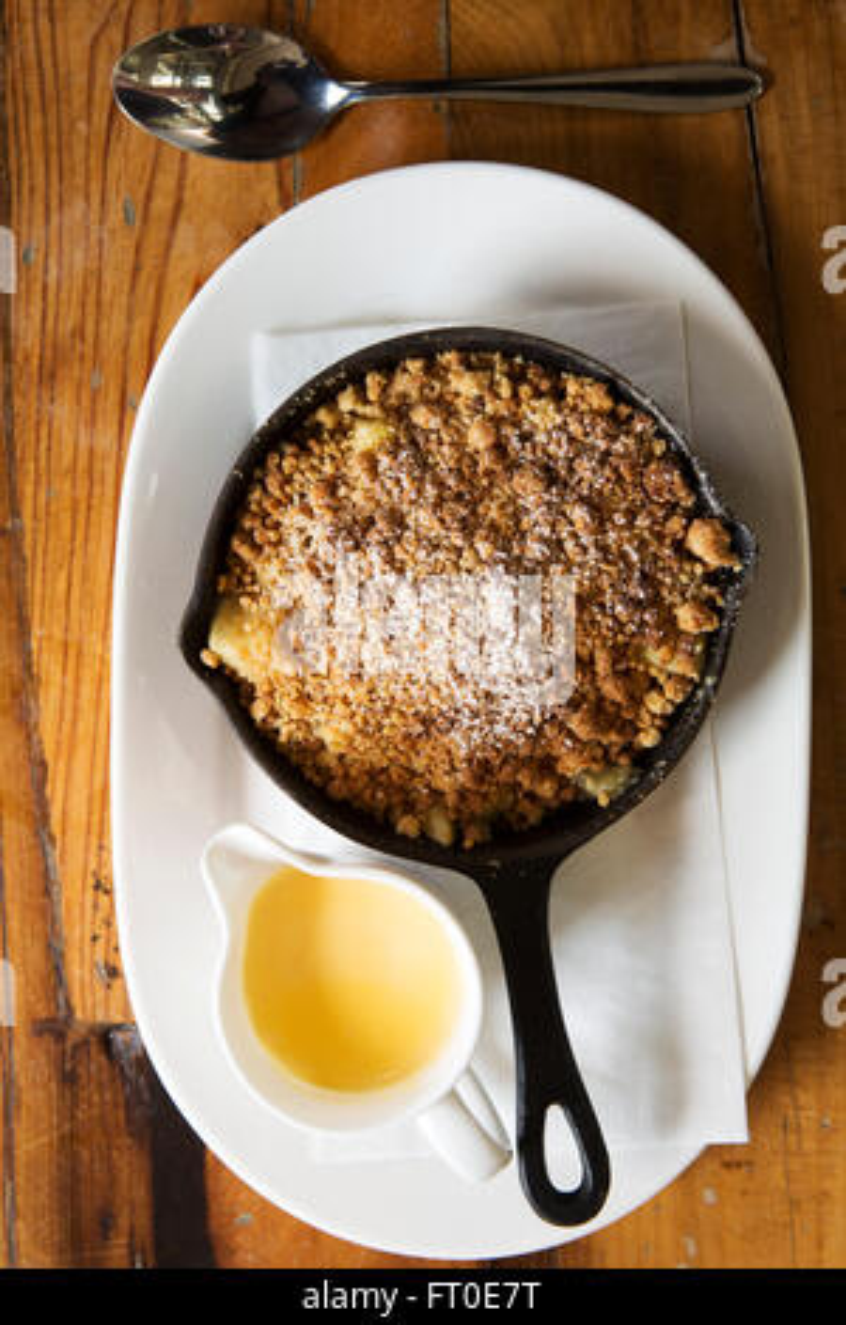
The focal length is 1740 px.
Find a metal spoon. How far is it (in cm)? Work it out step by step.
Position in the image: (300, 97)
Endpoints: (114, 91), (762, 91)
Apparent size = 762 - 114 = 648 px
Real size ≈ 19.7 cm
Distance = focal length · real size / apparent size = 1740 · 19.7 / 648 = 52.9 cm
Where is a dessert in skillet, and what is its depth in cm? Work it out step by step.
Position in the image: (469, 593)
Endpoints: (210, 666), (717, 520)
Apparent size = √((717 - 210)² + (666 - 520)²) = 528 px
Real size ≈ 14.2 cm
Distance = focal length · real size / apparent size = 1740 · 14.2 / 528 = 46.8 cm
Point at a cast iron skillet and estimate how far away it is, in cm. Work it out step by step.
Position in the image: (503, 852)
Endpoints: (401, 336), (587, 1216)
Apparent size = √((587 - 401)² + (1216 - 336)²) = 899 px
Real size ≈ 24.6 cm
Distance = focal length · real size / apparent size = 1740 · 24.6 / 899 = 47.6 cm
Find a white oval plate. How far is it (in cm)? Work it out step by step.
Position in the image: (190, 748)
Endpoints: (351, 1239), (486, 164)
Apparent size = √((486 - 351)² + (1239 - 164)²) = 1083 px
Real size ≈ 31.7 cm
Distance = focal length · real size / apparent size = 1740 · 31.7 / 1083 = 50.9 cm
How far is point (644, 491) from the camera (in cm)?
46.5
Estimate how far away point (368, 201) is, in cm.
50.6
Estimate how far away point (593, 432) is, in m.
0.47
